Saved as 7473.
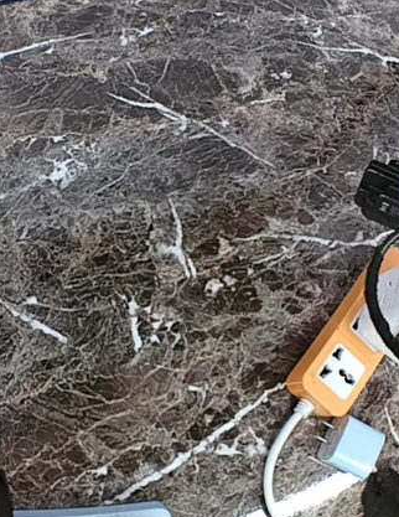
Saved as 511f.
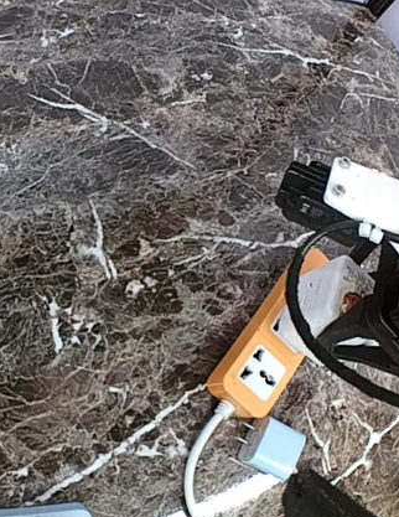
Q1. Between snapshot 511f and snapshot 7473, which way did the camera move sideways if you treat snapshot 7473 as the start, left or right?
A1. right

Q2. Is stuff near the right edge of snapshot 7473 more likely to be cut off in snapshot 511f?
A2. no

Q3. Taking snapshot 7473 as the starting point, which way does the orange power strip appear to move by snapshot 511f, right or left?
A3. left

